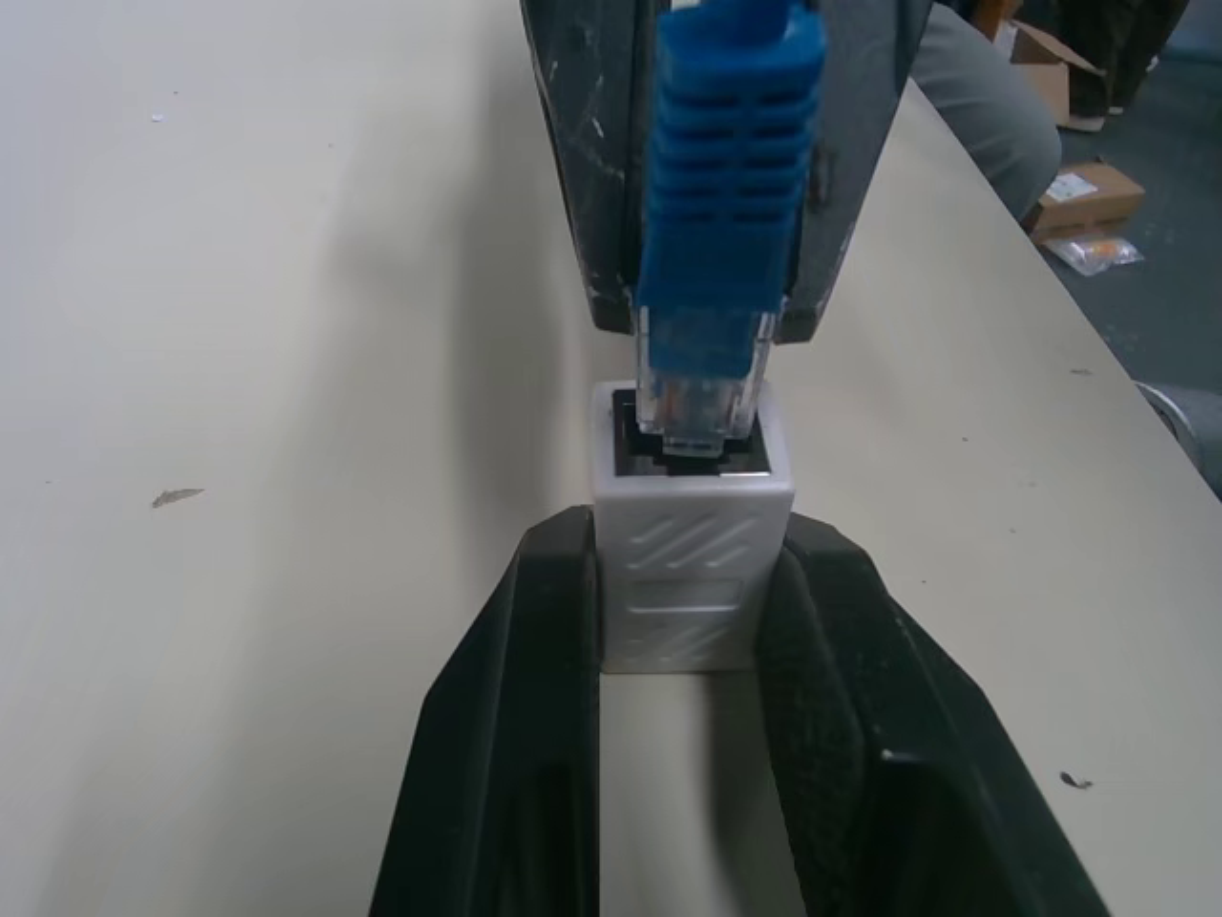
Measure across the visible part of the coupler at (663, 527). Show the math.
Physical span ≈ 2.0 cm
Endpoints: (596, 527), (785, 527)
Apparent span = 785 − 596 = 189 px
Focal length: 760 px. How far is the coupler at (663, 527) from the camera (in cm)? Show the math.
Distance = focal length × physical span ÷ apparent span = 760 × 2.0 ÷ 189 = 8.0 cm
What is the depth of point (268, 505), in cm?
11.9
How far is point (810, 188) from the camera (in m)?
0.065
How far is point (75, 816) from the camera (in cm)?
8.9
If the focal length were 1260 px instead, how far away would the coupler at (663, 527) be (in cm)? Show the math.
Distance = focal length × physical span ÷ apparent span = 1260 × 2.0 ÷ 189 = 13.3 cm
